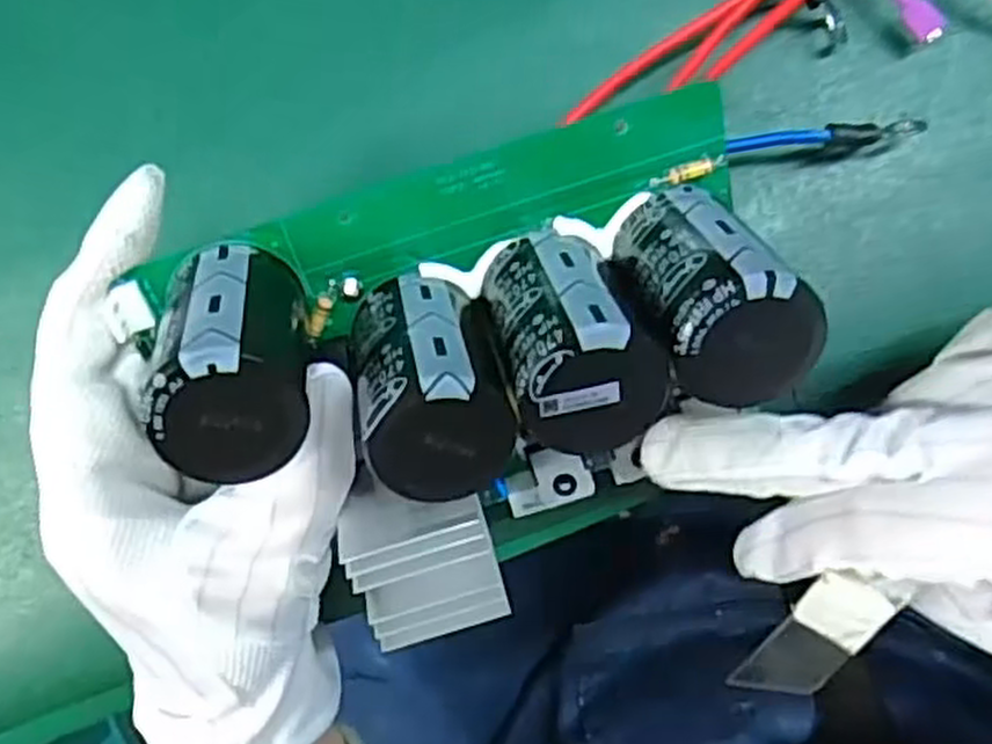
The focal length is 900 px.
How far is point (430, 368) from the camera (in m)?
0.193
